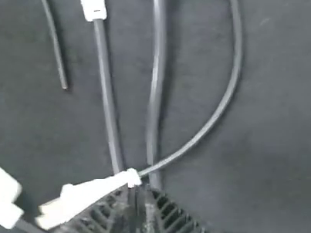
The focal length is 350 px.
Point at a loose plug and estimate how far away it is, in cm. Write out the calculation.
Location: (84, 193)
Edges: (34, 218), (134, 169)
Apparent span = √((134 - 34)² + (218 - 169)²) = 111 px
Physical span ≈ 5.9 cm
Distance = focal length · physical span / apparent span = 350 · 5.9 / 111 = 18.6 cm
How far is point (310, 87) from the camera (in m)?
0.171
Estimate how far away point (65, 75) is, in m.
0.177
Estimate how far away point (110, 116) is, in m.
0.176
